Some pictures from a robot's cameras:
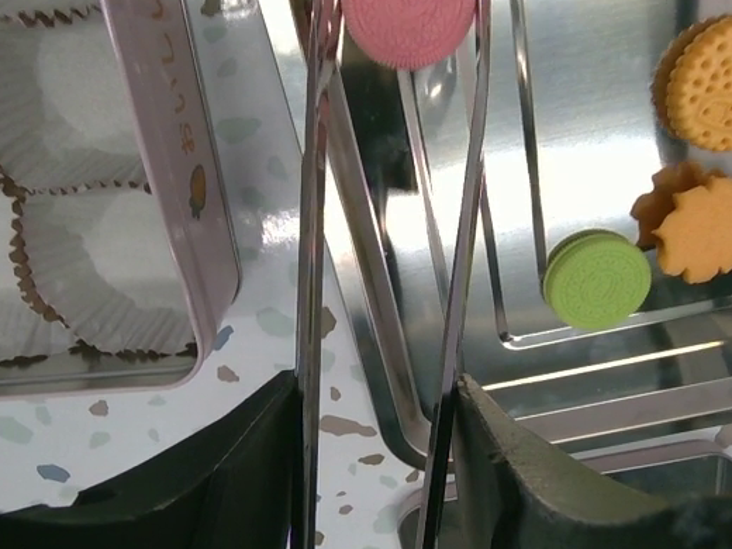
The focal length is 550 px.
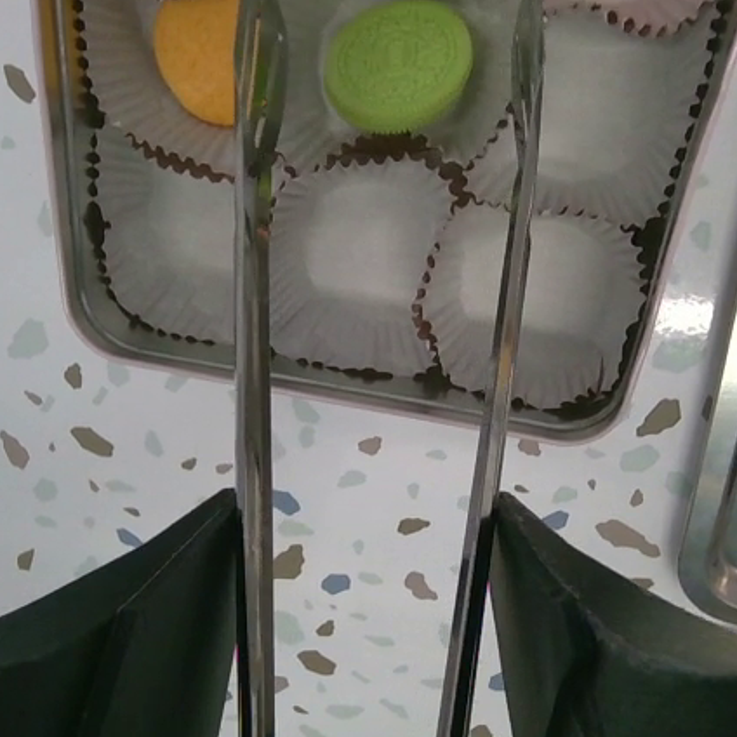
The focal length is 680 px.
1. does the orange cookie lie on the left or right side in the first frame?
Right.
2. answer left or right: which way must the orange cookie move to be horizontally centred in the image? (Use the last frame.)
Right.
